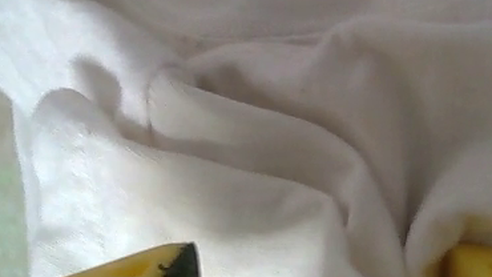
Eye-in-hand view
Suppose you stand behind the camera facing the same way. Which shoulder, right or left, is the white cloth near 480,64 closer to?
right
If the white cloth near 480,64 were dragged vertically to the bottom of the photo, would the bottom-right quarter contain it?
yes
